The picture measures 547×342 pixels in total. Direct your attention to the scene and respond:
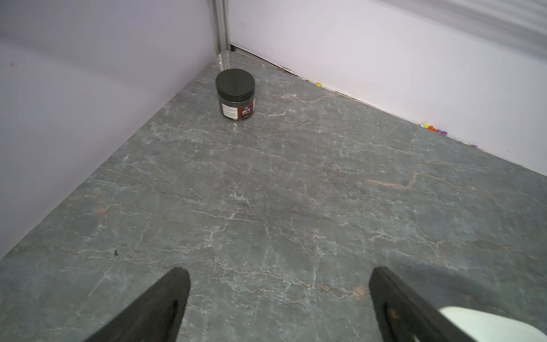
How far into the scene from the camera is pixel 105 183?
0.908ft

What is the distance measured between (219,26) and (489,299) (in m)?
0.66

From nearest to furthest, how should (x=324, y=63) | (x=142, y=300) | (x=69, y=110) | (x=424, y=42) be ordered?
(x=142, y=300) → (x=69, y=110) → (x=424, y=42) → (x=324, y=63)

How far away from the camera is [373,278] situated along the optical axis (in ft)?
0.29

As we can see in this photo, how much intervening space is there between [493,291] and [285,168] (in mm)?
341

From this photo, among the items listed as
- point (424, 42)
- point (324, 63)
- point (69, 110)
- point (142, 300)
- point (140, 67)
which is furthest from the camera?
point (324, 63)

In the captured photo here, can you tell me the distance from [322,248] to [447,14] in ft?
1.33

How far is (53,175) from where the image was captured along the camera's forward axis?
0.26 m

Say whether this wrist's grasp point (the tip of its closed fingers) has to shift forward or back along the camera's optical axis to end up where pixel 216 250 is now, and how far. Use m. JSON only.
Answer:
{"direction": "forward", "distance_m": 0.158}

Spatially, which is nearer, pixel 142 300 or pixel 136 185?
pixel 142 300

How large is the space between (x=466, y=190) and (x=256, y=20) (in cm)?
53.3

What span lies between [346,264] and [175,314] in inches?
9.55

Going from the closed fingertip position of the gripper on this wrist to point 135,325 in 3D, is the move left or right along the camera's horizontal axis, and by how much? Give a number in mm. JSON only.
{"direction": "left", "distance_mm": 46}

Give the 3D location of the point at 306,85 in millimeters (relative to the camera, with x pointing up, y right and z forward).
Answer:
(181, 73, 442)

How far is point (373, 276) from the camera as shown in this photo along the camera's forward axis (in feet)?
0.27

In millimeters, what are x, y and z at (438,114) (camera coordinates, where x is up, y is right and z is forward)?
(111, 360, 423)

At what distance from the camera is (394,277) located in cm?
7.9

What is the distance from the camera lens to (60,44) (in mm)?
224

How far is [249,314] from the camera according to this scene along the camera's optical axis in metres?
0.22

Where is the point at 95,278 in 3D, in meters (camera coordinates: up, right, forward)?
(-0.119, -0.210, 0.223)

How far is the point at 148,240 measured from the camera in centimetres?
24.8

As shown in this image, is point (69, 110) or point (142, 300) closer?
point (142, 300)

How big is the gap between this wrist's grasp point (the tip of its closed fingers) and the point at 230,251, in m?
0.18

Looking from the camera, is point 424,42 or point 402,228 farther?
point 424,42

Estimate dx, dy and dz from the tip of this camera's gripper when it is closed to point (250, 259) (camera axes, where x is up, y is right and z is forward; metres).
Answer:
(-0.061, -0.033, 0.158)

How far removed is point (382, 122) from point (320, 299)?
1.151 feet

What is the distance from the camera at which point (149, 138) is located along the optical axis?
323mm
